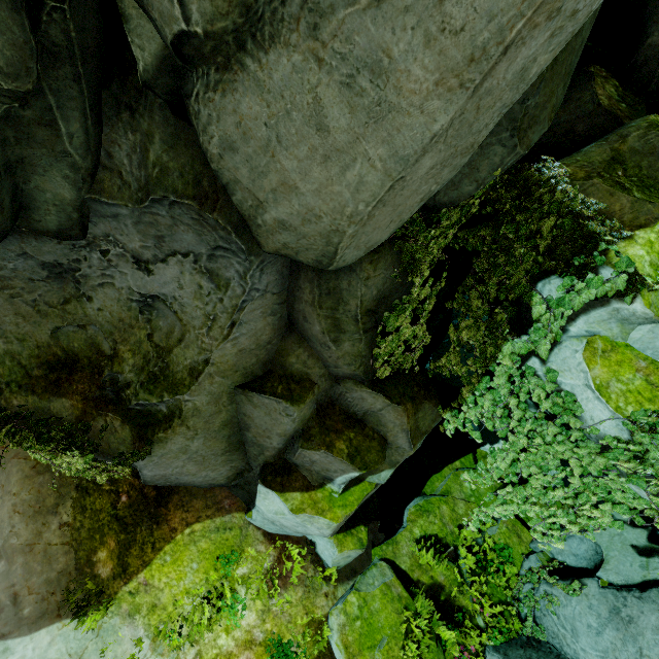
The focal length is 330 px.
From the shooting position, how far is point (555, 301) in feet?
14.5

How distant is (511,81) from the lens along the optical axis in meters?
2.55

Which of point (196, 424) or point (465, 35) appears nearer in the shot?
point (465, 35)

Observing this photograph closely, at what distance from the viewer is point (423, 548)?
922 centimetres

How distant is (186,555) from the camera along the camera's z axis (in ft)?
22.8

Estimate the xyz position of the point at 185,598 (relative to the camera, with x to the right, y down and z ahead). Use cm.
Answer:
(-307, 575, 703)

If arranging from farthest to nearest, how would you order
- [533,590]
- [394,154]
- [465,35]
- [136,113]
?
[533,590]
[136,113]
[394,154]
[465,35]

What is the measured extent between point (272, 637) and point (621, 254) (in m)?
9.31

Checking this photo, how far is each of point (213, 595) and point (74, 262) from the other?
23.8ft

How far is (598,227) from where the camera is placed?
437 centimetres

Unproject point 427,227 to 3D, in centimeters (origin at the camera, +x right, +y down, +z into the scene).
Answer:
(154, -161, 516)

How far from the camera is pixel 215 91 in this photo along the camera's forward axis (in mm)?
2715

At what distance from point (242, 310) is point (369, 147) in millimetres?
3097

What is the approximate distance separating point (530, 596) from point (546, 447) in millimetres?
6902

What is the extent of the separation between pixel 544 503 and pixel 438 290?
3.94m

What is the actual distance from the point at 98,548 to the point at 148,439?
3.22 meters

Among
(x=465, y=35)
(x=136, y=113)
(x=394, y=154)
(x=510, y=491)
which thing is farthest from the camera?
(x=510, y=491)

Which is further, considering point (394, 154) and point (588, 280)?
point (588, 280)

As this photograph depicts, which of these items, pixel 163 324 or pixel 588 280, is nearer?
pixel 588 280

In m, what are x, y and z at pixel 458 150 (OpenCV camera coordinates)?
(1.23, -1.71, 3.15)

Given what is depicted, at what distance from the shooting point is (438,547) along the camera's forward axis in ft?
31.6

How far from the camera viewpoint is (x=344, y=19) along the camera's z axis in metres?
2.17

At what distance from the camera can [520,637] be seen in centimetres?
823
